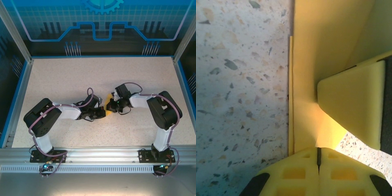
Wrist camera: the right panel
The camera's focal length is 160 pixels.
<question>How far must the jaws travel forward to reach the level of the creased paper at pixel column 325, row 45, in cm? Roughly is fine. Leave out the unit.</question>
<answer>2</answer>
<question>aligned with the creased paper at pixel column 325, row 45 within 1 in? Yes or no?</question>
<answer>No</answer>
